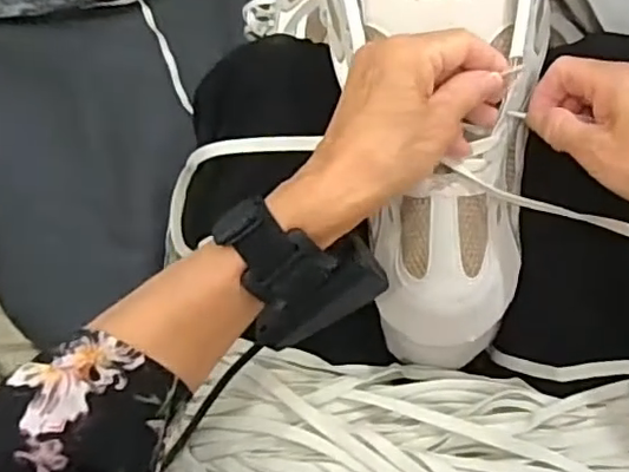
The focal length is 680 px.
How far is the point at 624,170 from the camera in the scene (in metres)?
0.322

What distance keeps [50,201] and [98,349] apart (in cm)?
52.8

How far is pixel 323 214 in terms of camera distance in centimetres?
30.9

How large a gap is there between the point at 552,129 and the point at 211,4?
556mm

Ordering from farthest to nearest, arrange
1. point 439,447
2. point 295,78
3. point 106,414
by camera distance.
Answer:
point 295,78 → point 439,447 → point 106,414

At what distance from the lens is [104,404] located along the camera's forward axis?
29.6 cm

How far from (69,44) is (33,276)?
0.831 feet

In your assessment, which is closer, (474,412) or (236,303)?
(236,303)

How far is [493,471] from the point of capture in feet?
1.231

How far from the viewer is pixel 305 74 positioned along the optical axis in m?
0.460

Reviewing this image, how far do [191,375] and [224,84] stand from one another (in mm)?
213

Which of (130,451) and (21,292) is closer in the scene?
(130,451)

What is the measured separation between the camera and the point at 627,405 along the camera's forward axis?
37.9cm

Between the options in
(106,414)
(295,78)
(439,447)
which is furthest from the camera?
(295,78)

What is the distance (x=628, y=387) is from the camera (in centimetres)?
38.5

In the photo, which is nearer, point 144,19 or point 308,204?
point 308,204

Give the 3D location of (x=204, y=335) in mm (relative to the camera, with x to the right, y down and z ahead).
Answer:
(-46, 43, 311)

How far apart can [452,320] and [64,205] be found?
0.531 meters

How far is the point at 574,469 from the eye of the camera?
0.364m

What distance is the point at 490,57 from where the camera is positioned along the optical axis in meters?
0.340

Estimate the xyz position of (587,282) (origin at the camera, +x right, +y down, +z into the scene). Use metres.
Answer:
(0.184, 0.031, 0.437)

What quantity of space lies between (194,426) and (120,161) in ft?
1.457

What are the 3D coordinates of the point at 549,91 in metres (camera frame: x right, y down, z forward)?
(0.133, -0.082, 0.366)
